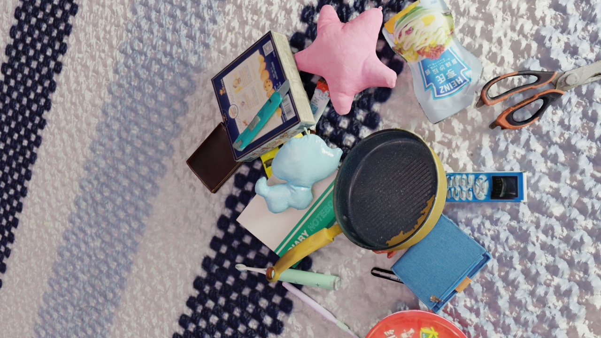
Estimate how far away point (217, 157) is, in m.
0.886
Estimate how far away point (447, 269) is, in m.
0.689
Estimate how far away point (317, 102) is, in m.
0.781
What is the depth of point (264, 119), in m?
0.755
